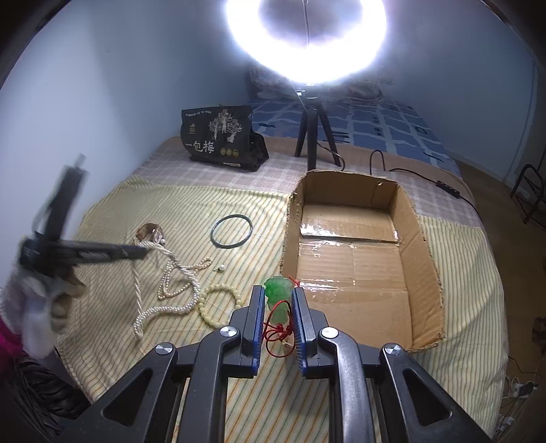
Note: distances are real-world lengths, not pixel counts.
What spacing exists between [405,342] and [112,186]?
2.486ft

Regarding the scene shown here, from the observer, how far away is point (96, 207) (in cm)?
42.4

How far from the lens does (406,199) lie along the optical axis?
0.879ft

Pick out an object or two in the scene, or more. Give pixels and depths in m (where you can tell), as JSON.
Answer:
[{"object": "small pearl earring", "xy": [221, 268], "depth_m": 0.284}, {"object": "tripod", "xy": [312, 136], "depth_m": 0.365}, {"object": "cable", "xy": [410, 170]}, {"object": "open cardboard box", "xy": [355, 259], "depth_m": 0.275}, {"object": "black printed bag", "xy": [222, 140], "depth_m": 0.431}, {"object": "green jade pendant", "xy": [278, 290], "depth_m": 0.120}]

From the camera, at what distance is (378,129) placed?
0.656 metres

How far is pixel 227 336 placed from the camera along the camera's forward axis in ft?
0.242

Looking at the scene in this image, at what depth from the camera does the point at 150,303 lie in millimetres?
258

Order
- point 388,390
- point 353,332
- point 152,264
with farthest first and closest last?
point 152,264
point 353,332
point 388,390

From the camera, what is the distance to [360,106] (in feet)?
2.854

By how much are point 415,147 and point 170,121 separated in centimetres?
87.8

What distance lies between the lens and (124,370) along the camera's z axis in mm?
188

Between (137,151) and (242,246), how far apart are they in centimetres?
53.9

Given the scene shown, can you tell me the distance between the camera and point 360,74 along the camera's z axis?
0.736m

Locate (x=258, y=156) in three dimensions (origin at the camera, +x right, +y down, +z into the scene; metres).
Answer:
(-0.038, -0.181, 0.448)

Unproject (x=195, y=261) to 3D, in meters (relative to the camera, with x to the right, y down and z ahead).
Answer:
(-0.122, 0.037, 0.302)

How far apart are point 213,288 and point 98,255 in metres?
0.154

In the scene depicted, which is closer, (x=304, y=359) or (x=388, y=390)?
(x=388, y=390)

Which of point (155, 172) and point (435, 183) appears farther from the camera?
point (155, 172)
